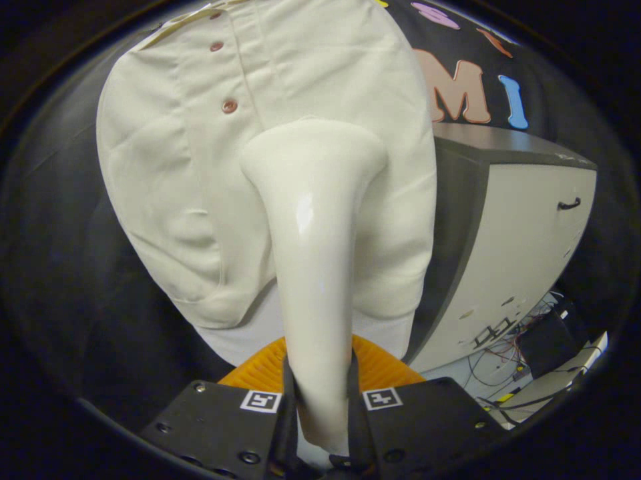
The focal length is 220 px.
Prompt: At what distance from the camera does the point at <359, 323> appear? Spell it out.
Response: ten inches

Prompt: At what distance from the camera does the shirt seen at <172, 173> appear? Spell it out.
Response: seven inches

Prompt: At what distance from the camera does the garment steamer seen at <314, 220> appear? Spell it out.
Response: four inches

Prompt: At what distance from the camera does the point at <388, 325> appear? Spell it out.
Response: ten inches

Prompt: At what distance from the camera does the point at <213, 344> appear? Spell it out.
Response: eleven inches

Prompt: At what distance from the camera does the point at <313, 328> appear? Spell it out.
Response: four inches

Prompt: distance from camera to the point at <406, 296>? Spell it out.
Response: nine inches

